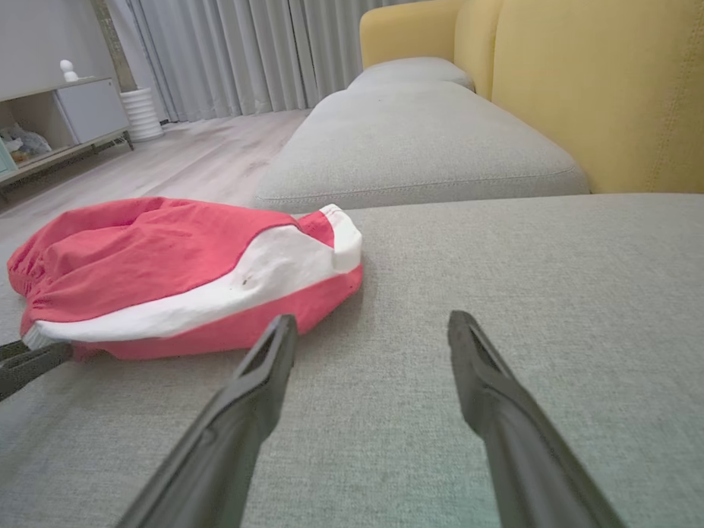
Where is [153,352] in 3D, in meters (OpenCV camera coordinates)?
(-0.107, 0.047, 0.201)

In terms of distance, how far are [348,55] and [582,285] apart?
3.60 metres

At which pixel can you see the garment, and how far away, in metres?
(184,276), 0.221 metres

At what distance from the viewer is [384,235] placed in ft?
1.08

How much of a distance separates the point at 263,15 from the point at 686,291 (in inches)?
150.23

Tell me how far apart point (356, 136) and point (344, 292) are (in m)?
0.58

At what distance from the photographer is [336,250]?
247 millimetres

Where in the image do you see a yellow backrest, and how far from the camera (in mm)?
[677, 90], 438 mm

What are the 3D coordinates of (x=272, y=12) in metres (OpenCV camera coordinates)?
(-0.657, -2.078, 3.259)

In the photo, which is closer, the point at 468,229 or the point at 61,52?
the point at 468,229

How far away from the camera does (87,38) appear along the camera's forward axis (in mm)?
2893

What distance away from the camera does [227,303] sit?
191mm

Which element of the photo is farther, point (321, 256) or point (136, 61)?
point (136, 61)

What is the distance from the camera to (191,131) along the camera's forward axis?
3225 mm

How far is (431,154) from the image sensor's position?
2.029 feet

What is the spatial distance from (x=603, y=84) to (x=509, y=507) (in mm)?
705

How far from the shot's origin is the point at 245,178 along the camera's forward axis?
6.219ft

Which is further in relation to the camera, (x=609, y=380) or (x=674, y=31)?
(x=674, y=31)

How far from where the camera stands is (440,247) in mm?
296
